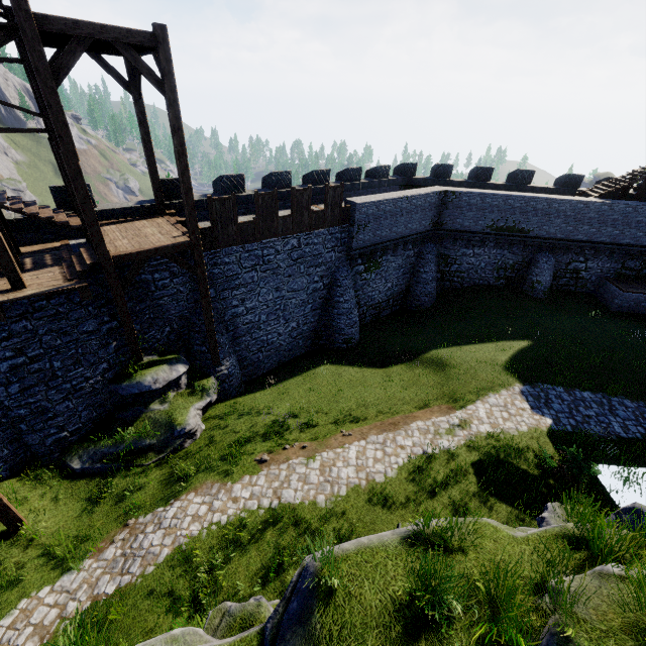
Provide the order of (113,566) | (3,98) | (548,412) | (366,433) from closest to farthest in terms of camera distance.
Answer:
(113,566)
(366,433)
(548,412)
(3,98)

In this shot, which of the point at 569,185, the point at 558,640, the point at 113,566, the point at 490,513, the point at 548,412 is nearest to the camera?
the point at 558,640

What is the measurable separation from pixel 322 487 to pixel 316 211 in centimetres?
1238

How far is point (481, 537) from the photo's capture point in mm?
5852

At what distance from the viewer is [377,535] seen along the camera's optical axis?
6.19 metres

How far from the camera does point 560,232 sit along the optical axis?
2220 centimetres

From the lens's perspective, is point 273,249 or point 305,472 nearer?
point 305,472

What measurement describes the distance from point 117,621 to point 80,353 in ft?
25.6

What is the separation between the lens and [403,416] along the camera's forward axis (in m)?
14.5

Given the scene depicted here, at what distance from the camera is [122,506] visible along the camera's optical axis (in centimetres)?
1079

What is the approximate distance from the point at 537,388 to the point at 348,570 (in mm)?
14239

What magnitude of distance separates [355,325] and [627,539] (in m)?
15.9

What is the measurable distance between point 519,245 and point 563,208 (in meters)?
3.32

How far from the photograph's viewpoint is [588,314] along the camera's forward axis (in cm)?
2228

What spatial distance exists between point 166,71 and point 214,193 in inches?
313

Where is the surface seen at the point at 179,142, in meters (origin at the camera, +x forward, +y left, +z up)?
(10.20, 4.54, 5.69)

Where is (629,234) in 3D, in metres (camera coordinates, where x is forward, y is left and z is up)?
(21.80, -20.67, 5.96)

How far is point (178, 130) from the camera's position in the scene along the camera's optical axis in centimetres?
1003

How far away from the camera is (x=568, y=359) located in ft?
57.2

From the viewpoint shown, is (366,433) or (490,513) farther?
(366,433)

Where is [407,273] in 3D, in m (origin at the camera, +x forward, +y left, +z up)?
(24.19, -6.31, 3.74)

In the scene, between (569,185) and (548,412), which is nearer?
(548,412)

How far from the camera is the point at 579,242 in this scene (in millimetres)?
22562
